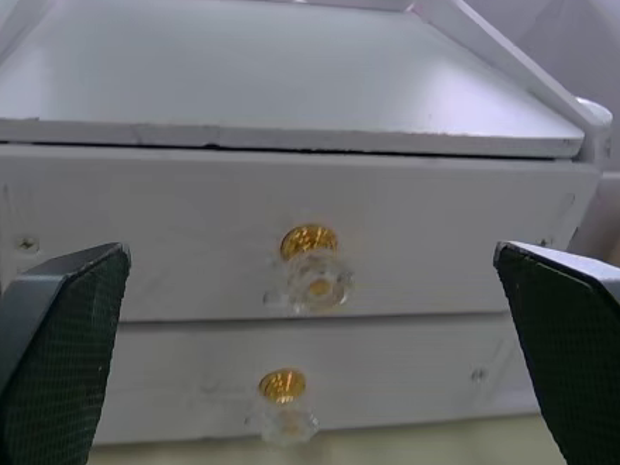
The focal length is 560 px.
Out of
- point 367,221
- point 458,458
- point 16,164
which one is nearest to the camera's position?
point 16,164

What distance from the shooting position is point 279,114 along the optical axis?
0.127 meters

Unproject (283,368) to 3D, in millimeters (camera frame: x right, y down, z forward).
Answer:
(-8, 39, 163)

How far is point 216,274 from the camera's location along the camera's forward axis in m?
0.137

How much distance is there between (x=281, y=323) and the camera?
0.153m

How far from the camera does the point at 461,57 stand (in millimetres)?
190

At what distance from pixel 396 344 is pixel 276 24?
0.386 ft

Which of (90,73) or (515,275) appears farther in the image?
(90,73)

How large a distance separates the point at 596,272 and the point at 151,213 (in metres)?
0.089

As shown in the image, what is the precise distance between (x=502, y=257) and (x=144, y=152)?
2.96 inches

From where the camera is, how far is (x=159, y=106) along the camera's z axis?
0.122 m

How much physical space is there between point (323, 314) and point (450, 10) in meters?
0.138

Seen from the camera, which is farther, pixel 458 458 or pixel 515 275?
pixel 458 458

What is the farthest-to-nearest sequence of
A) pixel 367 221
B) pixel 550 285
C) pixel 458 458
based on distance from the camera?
pixel 458 458, pixel 367 221, pixel 550 285

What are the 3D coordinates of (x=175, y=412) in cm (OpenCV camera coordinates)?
(-4.0, 5.4, 16.5)

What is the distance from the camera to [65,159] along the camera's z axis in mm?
113

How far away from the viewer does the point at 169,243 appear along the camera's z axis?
0.130 meters

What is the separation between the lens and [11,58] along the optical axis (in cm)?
13.5

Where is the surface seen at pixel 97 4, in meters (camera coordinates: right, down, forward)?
(-0.077, -0.083, 0.192)

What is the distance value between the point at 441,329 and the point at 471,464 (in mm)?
63

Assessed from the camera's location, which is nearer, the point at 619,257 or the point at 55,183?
the point at 55,183

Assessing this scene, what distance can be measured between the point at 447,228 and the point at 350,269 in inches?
1.07

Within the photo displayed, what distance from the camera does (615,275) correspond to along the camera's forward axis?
0.267 ft
